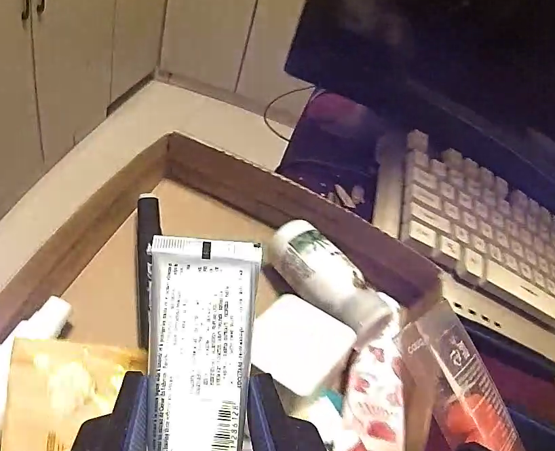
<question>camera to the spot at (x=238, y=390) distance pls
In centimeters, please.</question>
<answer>11.0 cm or so.</answer>
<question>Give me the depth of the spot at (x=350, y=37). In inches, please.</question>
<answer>11.8 in from the camera.</answer>
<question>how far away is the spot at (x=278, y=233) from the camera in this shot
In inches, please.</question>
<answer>Roughly 9.2 in.</answer>
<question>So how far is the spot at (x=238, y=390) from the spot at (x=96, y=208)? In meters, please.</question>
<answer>roughly 0.140 m</answer>
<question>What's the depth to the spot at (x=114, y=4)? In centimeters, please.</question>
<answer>Depth: 109.6 cm.</answer>
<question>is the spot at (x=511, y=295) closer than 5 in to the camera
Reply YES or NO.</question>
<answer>NO</answer>
